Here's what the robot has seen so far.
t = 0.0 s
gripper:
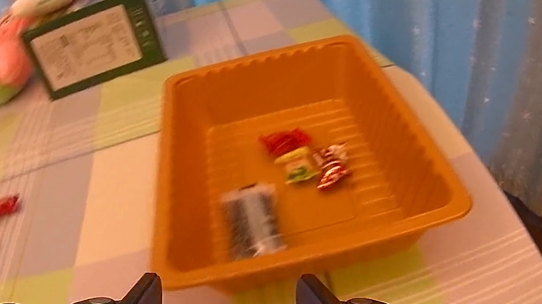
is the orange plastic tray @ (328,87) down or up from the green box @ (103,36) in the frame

Down.

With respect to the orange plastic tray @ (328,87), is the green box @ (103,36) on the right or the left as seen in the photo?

Left.

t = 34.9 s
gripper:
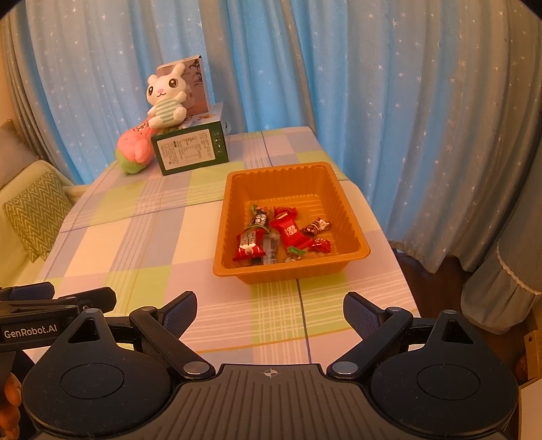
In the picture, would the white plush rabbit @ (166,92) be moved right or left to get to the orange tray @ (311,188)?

Right.

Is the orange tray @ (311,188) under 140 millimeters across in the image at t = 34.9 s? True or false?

False.

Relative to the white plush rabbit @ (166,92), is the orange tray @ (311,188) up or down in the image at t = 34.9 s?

Down.

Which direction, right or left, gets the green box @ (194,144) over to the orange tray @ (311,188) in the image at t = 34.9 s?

Right.

